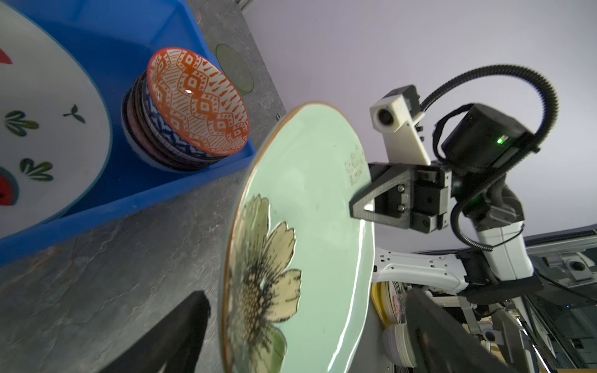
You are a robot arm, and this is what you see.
Input: Need depth of the spot at pixel (541, 252) from the camera. Use a full sentence.
Output: Relative to the camera, the spot at pixel (541, 252) sits at a depth of 59.7 cm.
Input: Relative to the camera, is the spot at pixel (492, 55) farther off than the spot at pixel (252, 236)? True or false?
Output: true
Input: the depth at the spot at pixel (507, 251)? Use a full sentence.
Output: From the look of it, the spot at pixel (507, 251) is 37.3 cm from the camera.
Input: What's the spatial distance between the spot at pixel (507, 251) and the spot at pixel (252, 236)? Use a full sentence.
Output: The distance separating the spot at pixel (507, 251) and the spot at pixel (252, 236) is roughly 48.4 cm.
Input: Is the spot at pixel (324, 196) further back in the scene than the spot at pixel (517, 278)? True or false?
Output: false
Input: Need depth of the spot at pixel (196, 83) from the camera. Use a full sentence.
Output: The spot at pixel (196, 83) lies at roughly 26.7 cm from the camera.
